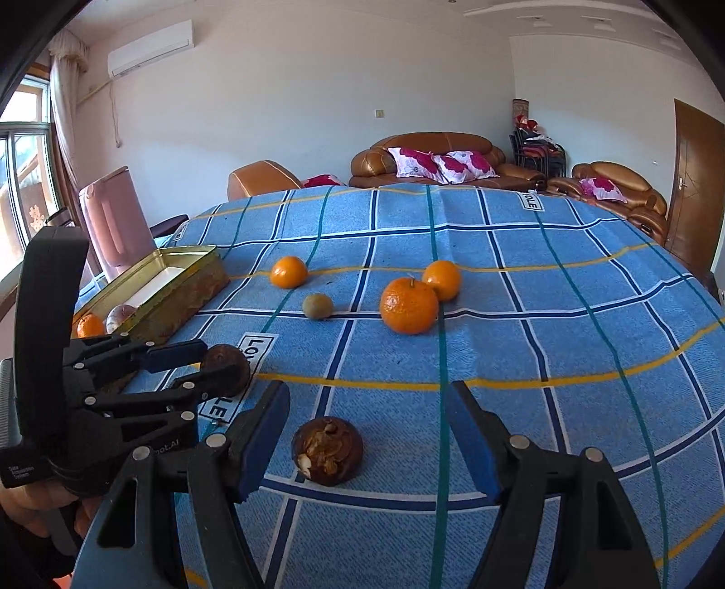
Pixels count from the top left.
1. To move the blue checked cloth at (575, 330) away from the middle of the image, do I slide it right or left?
right
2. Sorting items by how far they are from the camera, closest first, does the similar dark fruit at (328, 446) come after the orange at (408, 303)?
no
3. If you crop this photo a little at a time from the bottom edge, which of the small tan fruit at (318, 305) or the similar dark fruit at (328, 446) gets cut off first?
the similar dark fruit
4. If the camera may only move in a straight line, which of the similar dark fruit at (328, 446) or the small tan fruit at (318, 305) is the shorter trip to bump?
the similar dark fruit
